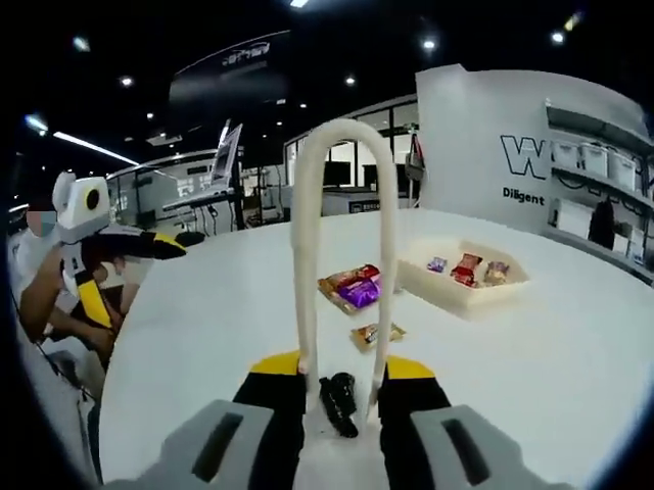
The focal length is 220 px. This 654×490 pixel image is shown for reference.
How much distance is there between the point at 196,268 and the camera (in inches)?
13.01

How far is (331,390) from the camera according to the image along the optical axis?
0.396 feet

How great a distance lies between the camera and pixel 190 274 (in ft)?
1.005

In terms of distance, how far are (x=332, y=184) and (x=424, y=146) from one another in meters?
1.299

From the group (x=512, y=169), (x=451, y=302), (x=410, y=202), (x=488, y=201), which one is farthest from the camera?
(x=410, y=202)

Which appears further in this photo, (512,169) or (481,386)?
(512,169)

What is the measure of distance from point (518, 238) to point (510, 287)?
553 mm

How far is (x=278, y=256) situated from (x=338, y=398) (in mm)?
304

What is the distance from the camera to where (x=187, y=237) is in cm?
46.9

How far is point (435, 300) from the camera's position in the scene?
0.231m

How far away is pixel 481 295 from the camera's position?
194mm

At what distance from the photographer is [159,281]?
0.903 feet

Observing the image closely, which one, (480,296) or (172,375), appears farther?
(480,296)

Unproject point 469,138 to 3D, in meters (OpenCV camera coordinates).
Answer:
(1.508, -1.369, 1.849)

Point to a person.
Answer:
[46,296]

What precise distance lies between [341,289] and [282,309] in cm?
7.1

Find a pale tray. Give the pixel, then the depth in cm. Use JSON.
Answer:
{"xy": [465, 296], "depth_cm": 20.1}

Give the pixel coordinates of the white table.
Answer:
(552, 378)

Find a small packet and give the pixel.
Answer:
[372,333]

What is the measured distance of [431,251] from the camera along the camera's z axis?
1.157 feet

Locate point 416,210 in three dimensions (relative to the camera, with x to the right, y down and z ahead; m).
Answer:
(0.377, -0.224, 0.971)
